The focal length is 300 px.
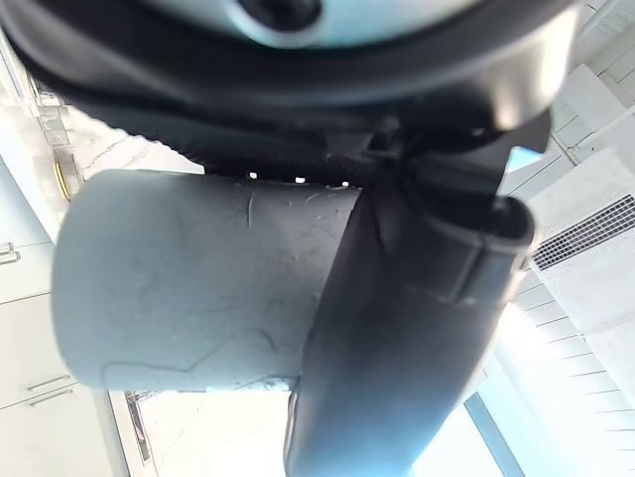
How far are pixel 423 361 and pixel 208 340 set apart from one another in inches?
2.09

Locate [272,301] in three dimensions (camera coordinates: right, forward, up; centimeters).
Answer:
(-1.6, 7.8, -1.3)

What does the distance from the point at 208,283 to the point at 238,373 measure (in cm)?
2.5

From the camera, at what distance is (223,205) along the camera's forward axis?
3.23 inches

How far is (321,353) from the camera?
0.068m

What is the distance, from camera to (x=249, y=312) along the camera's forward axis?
0.256ft

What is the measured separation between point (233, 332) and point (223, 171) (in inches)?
1.82

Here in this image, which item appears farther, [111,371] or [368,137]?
[111,371]

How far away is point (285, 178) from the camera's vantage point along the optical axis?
0.086 meters

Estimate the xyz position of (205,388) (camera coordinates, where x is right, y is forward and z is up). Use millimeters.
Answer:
(-34, 81, -37)

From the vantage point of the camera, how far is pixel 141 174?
0.086m

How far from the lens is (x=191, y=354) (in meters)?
0.078

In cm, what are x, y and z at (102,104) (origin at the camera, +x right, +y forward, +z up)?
(-4.0, 5.2, 2.5)

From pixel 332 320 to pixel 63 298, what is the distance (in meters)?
0.069

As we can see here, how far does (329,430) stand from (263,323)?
30mm

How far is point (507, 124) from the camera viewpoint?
0.052 metres

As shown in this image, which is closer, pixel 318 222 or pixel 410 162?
pixel 410 162

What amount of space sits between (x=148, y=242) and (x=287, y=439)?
6.5cm

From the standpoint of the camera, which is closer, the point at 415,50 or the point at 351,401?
the point at 415,50

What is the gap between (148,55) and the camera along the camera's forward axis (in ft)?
0.141

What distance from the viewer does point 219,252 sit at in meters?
0.079
